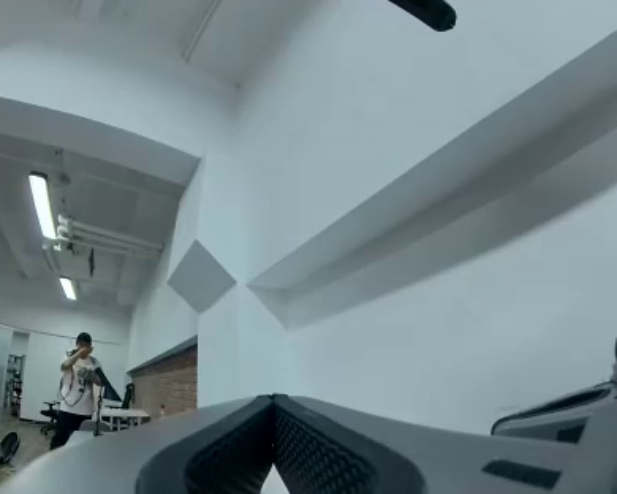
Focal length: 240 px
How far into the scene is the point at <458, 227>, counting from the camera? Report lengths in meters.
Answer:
0.494 meters
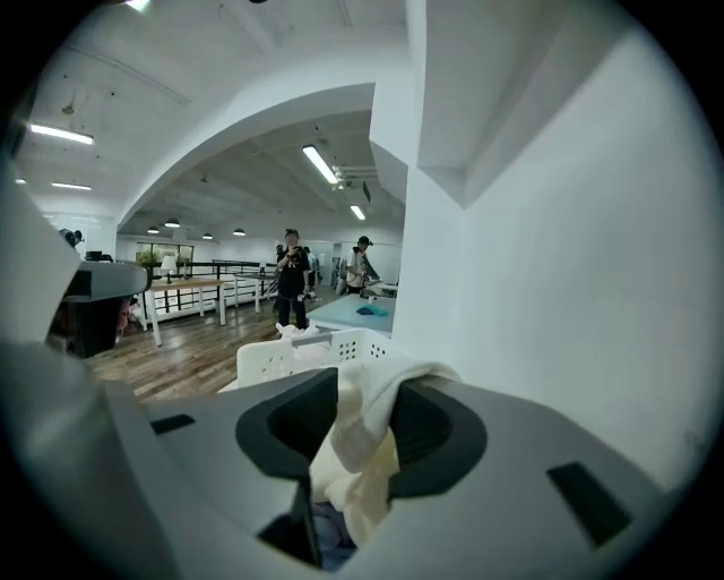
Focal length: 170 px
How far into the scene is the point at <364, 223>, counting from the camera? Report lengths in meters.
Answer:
4.998 meters
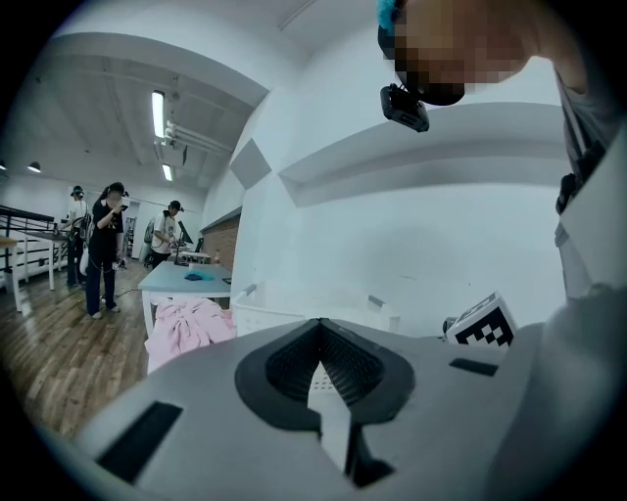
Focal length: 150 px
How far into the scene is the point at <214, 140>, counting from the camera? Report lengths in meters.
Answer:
1.900 meters
